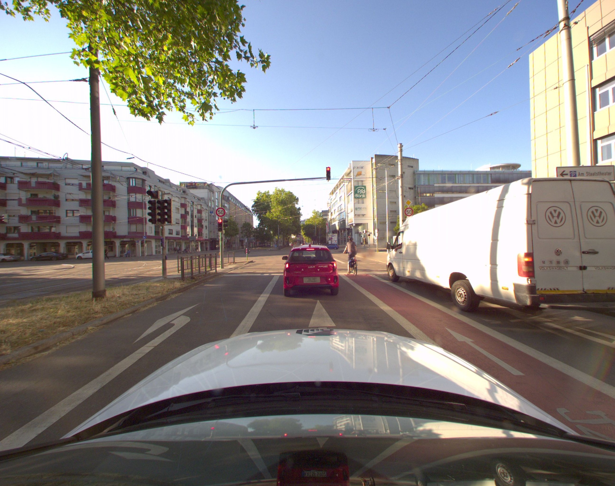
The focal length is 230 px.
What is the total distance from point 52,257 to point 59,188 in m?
12.0

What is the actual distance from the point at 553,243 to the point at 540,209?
59cm

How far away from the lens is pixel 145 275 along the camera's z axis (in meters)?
12.9

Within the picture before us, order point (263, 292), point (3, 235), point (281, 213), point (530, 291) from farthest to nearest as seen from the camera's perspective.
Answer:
point (281, 213)
point (3, 235)
point (263, 292)
point (530, 291)

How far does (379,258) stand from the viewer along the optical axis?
20.3 m

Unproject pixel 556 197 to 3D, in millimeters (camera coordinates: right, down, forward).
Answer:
(4131, -735, 3887)

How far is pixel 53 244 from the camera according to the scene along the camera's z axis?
143 feet

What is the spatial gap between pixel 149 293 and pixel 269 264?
1009 centimetres

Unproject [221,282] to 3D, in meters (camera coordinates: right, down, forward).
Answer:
(-3.64, 1.61, 9.27)

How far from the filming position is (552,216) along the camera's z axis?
382 cm

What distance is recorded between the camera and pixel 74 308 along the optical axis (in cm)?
501

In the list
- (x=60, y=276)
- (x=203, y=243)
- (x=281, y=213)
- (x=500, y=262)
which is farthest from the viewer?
(x=203, y=243)

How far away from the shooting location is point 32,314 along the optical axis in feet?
15.5

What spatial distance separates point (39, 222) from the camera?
38.0m

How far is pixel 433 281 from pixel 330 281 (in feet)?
9.20

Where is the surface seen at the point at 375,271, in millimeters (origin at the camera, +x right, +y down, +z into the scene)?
(3382, 1560, 12235)

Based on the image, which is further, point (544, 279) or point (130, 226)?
point (130, 226)

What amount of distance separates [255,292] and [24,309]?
5.15 metres

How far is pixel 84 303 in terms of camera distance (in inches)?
216

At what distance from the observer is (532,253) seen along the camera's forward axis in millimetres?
3790

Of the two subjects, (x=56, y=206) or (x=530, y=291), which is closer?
(x=530, y=291)

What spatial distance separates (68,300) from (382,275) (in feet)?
34.9
